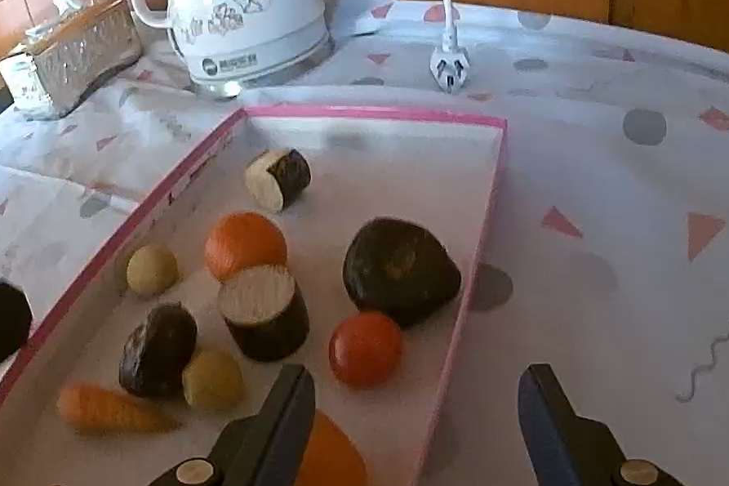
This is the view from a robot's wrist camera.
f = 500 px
- Going from the top of the image toward the bottom, which do you get to later: the carrot at pixel [92, 409] or the dark cut fruit chunk at pixel [401, 273]?
- the carrot
- If a flashlight at the tan round fruit at pixel [151, 269] were aimed straight at the dark cut fruit chunk at pixel [401, 273], which way across the photo would its beam point, right or left?
- right
- Suppose the tan round fruit at pixel [151, 269] gets towed away from the dark cut fruit chunk at pixel [401, 273]. Which side of the tan round fruit at pixel [151, 269] is at the back, left or right?
- right
- Starting a slow upward pan at the bottom of the picture, which would a viewer see before the other: the carrot at pixel [92, 409] or the tan round fruit at pixel [151, 269]?
- the carrot
- If the robot kept only the right half of the image, would the carrot at pixel [92, 409] still be visible?
- no
